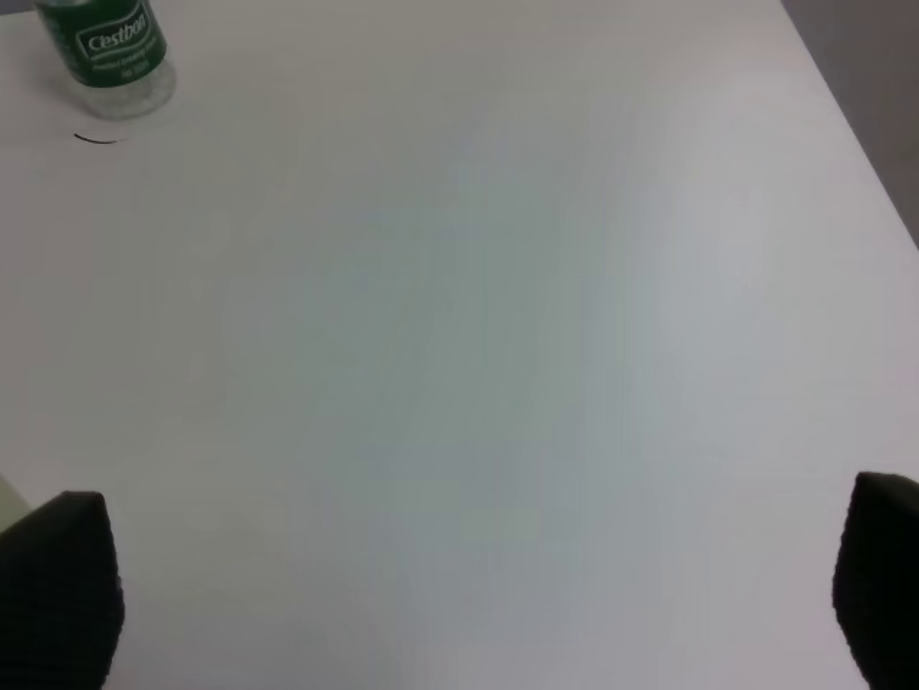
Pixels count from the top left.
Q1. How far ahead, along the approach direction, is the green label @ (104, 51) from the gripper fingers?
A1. about 38.4 cm

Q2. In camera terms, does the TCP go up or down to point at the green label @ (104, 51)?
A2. up

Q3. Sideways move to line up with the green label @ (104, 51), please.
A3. left 17.5 cm

